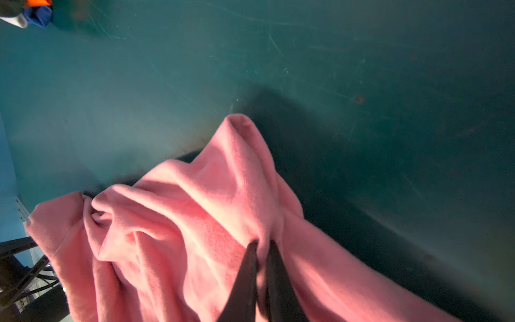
how far forward along the tool axis is the pink cloth @ [143, 248] relative to the finger tips
4.0 cm.
Should the end effector go left or right so it's aligned with the pink cloth @ [143, 248]?
Left.
